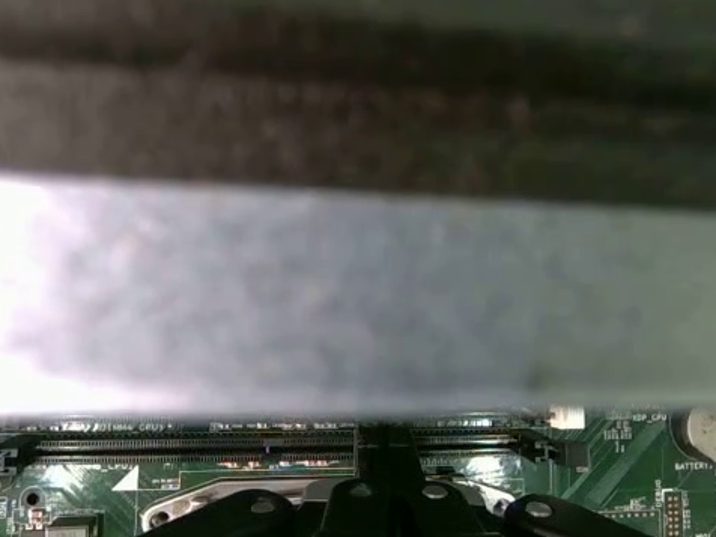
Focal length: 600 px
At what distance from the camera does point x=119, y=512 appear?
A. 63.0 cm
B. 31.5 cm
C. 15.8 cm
C. 15.8 cm
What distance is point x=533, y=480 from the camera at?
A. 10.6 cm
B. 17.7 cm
B. 17.7 cm
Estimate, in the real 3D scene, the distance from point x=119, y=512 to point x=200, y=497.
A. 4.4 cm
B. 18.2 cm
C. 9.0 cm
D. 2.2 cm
D. 2.2 cm
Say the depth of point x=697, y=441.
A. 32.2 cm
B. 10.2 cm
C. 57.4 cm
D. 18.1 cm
D. 18.1 cm
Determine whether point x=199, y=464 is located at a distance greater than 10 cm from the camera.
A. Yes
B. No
A. Yes
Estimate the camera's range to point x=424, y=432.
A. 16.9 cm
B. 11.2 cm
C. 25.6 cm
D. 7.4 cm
A. 16.9 cm
